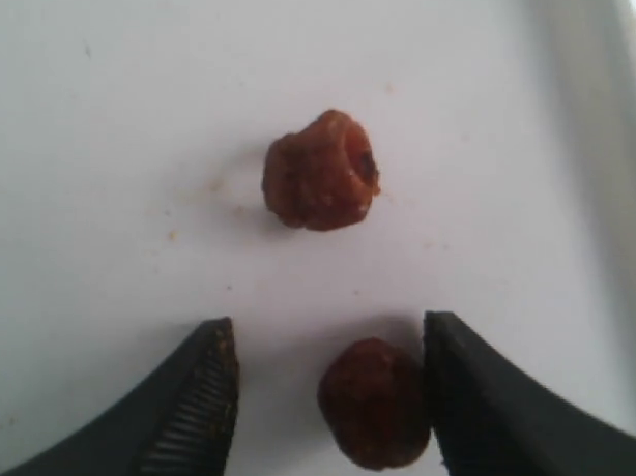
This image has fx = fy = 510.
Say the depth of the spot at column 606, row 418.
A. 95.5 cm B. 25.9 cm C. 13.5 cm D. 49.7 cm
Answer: C. 13.5 cm
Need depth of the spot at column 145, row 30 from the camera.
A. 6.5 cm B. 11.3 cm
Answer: B. 11.3 cm
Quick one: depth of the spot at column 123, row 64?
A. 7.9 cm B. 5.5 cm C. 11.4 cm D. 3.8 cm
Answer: C. 11.4 cm
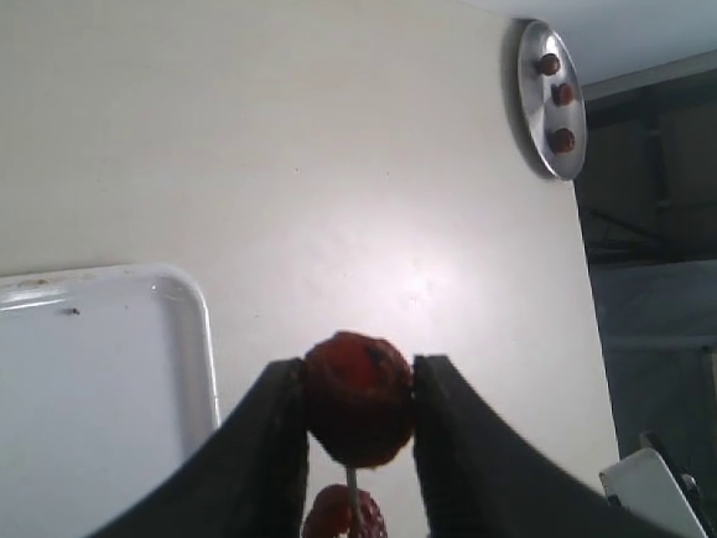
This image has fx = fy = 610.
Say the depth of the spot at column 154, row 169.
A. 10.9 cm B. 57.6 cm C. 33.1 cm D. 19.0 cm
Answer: C. 33.1 cm
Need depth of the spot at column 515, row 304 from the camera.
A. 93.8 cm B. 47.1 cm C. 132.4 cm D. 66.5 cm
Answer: D. 66.5 cm
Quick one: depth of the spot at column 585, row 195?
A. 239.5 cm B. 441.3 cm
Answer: A. 239.5 cm
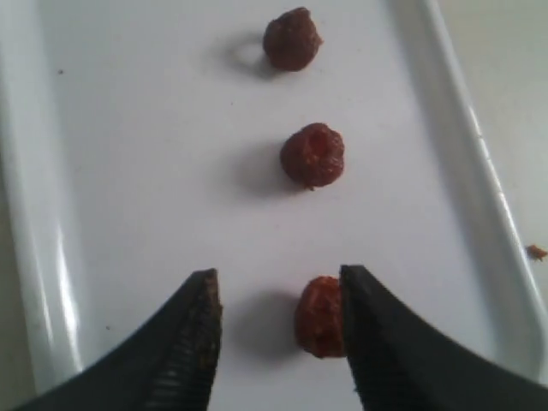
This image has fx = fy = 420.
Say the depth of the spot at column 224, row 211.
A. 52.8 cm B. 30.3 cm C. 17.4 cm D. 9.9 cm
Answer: C. 17.4 cm
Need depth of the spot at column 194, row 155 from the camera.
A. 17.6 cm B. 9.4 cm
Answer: A. 17.6 cm
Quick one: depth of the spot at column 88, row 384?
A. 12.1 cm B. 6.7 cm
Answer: B. 6.7 cm
